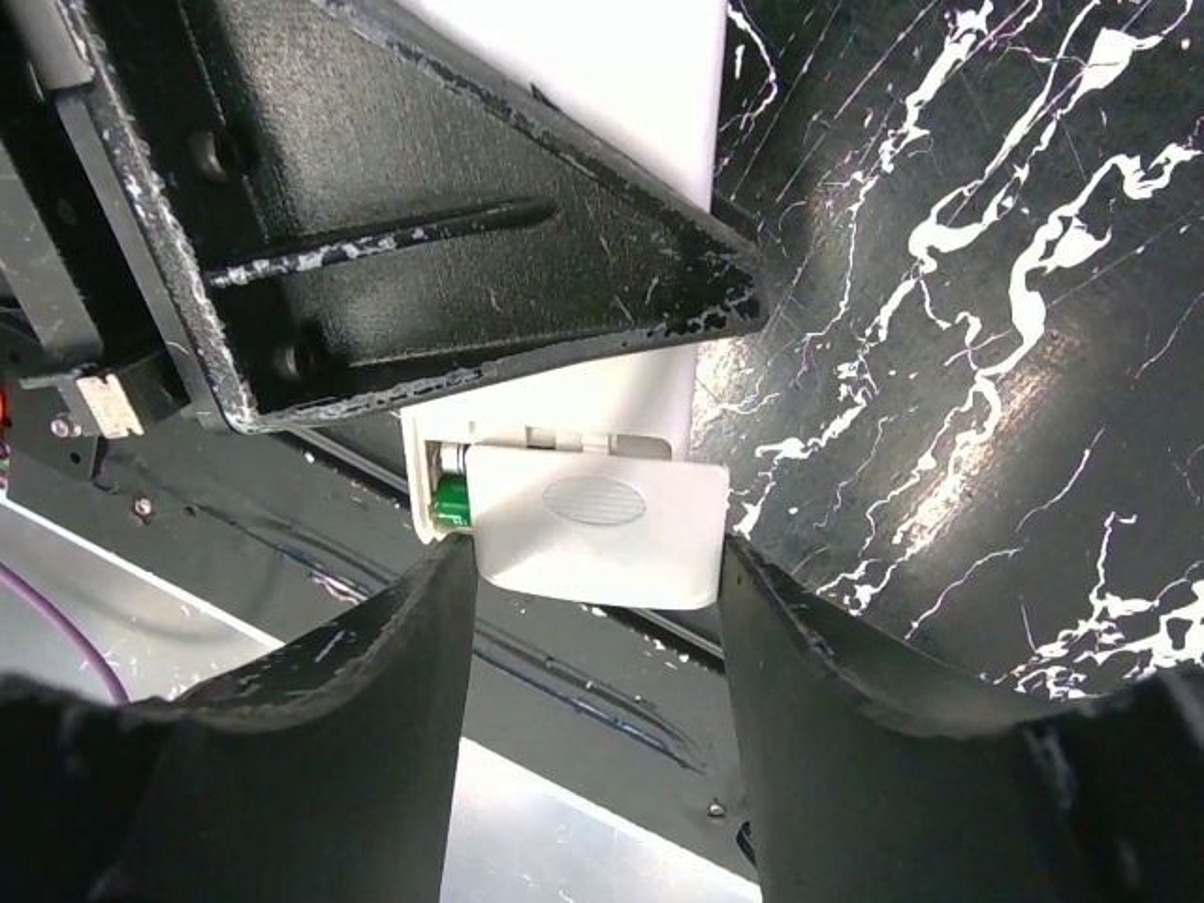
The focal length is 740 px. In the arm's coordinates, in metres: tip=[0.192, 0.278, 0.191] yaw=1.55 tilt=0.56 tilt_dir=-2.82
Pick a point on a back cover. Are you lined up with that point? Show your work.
Back cover: at (599, 506)
Going straight down, the gripper lands at: (600, 555)
Offset right in the image ~ 0.002 m
Offset up in the image ~ 0.015 m
Image right, in the arm's axes = (cos(yaw), sin(yaw)) = (cos(1.55), sin(1.55)) = (0.021, 1.000)
Image up, in the arm's axes = (-sin(yaw), cos(yaw)) = (-1.000, 0.021)
Move = offset right * image right + offset up * image up = 0.002 * (0.021, 1.000) + 0.015 * (-1.000, 0.021) = (-0.015, 0.002) m
Goal = tip + move = (0.192, 0.278) + (-0.015, 0.002) = (0.177, 0.280) m
Length of the move = sqrt((-0.015)**2 + 0.002**2) = 0.015 m
Lined up (within 0.02 m)? 0.015 < 0.02, so yes
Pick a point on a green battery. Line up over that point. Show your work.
Green battery: at (452, 501)
Going straight down, the gripper lands at: (600, 555)
Offset right in the image ~ -0.027 m
Offset up in the image ~ 0.012 m
Image right, in the arm's axes = (cos(yaw), sin(yaw)) = (cos(1.55), sin(1.55)) = (0.021, 1.000)
Image up, in the arm's axes = (-sin(yaw), cos(yaw)) = (-1.000, 0.021)
Move = offset right * image right + offset up * image up = -0.027 * (0.021, 1.000) + 0.012 * (-1.000, 0.021) = (-0.013, -0.027) m
Goal = tip + move = (0.192, 0.278) + (-0.013, -0.027) = (0.179, 0.251) m
Length of the move = sqrt((-0.013)**2 + (-0.027)**2) = 0.030 m
Lined up to begin with (within 0.02 m)? 0.030 >= 0.02, so no
